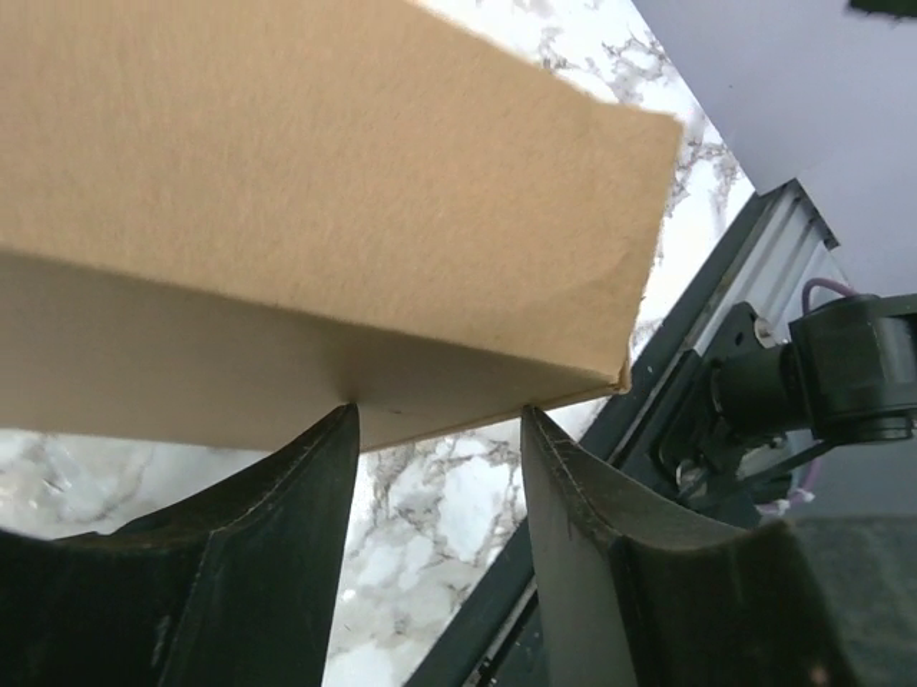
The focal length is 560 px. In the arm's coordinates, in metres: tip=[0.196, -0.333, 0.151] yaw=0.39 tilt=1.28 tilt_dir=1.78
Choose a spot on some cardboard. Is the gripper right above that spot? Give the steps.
Cardboard: at (281, 211)
Going straight down, the gripper lands at: (438, 421)
Gap right in the image ≈ -0.056 m
Gap up in the image ≈ 0.017 m
Image right, in the arm's axes = (cos(yaw), sin(yaw)) = (cos(0.39), sin(0.39)) = (0.925, 0.380)
Image up, in the arm's axes = (-sin(yaw), cos(yaw)) = (-0.380, 0.925)
Move = gap right × image right + gap up × image up = -0.056 × (0.925, 0.380) + 0.017 × (-0.380, 0.925) = (-0.058, -0.006) m
Goal = tip + move = (0.196, -0.333) + (-0.058, -0.006) = (0.138, -0.339) m
Length of the move = √((-0.058)² + (-0.006)²) = 0.058 m
Lined up (within 0.02 m)? 0.058 ≥ 0.02, so no
